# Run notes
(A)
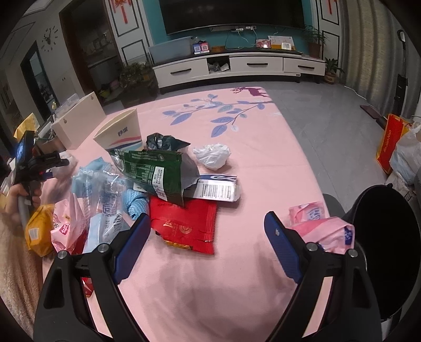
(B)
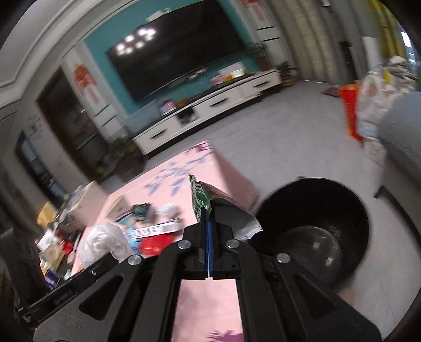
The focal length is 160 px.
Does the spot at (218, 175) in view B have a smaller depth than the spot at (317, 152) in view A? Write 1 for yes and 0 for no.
1
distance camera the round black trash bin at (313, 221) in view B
31.9 cm.
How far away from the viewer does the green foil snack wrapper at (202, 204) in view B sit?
12.2 cm.
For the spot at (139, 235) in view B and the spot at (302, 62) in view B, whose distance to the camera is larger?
The spot at (302, 62) in view B.
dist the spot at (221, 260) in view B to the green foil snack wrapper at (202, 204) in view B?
5.6 cm.
